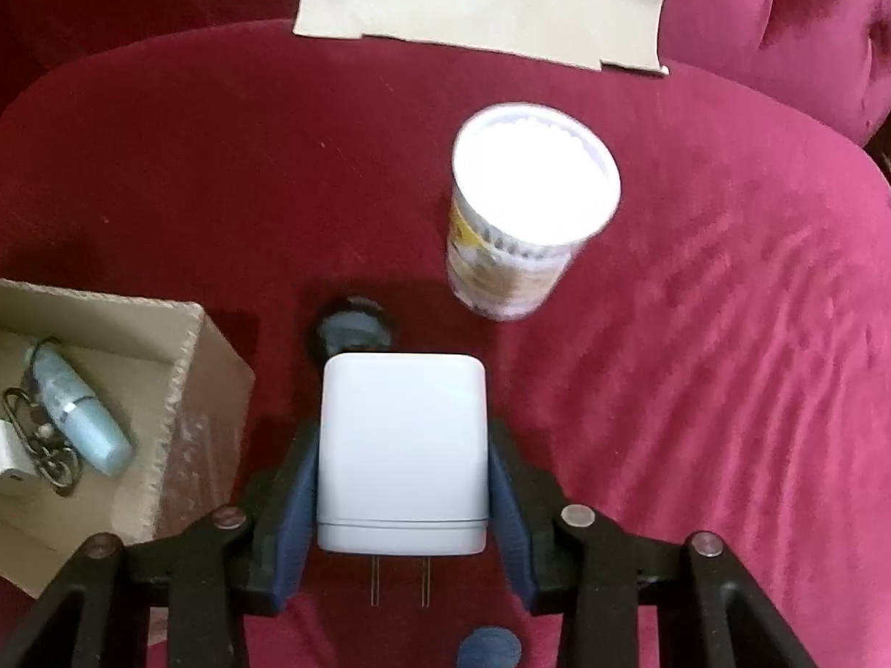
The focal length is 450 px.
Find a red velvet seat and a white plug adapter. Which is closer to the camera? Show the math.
Red velvet seat: at (739, 321), depth ~ 20.6 cm
White plug adapter: at (402, 452), depth ~ 10.0 cm
Depths: 10.0 < 20.6
Answer: white plug adapter
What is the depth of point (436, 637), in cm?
15.0
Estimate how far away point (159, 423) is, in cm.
18.1
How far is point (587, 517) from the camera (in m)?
0.074
